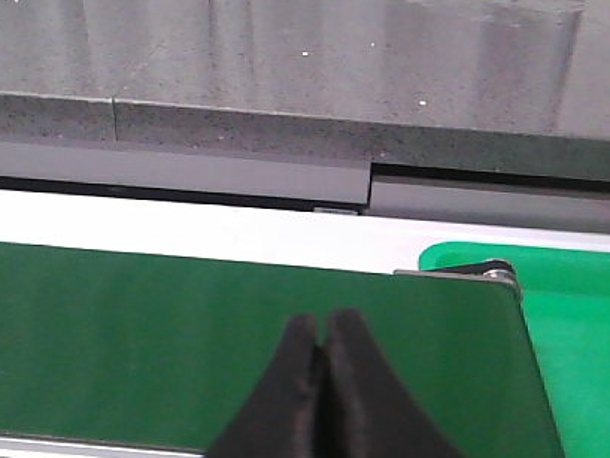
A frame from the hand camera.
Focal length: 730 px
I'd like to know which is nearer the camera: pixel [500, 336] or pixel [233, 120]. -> pixel [500, 336]
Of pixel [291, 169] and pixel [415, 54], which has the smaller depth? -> pixel [291, 169]
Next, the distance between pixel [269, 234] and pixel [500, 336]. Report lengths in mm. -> 253 millimetres
